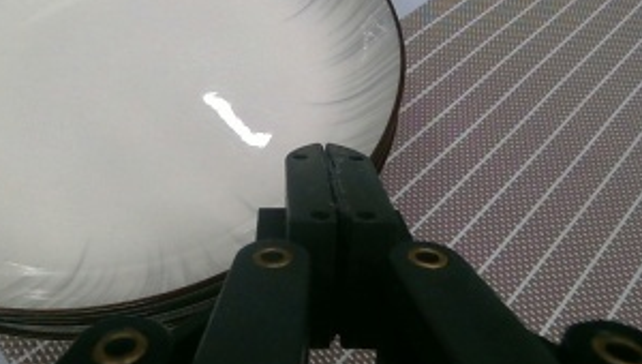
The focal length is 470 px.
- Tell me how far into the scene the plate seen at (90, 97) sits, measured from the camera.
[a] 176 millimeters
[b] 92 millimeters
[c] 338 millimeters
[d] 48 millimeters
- [a] 176 millimeters
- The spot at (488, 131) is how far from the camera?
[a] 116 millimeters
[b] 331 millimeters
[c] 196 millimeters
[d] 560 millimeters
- [c] 196 millimeters
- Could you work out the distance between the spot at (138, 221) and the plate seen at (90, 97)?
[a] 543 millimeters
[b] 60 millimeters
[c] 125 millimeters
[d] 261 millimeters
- [b] 60 millimeters
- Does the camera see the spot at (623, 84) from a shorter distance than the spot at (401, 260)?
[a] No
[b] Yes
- [a] No
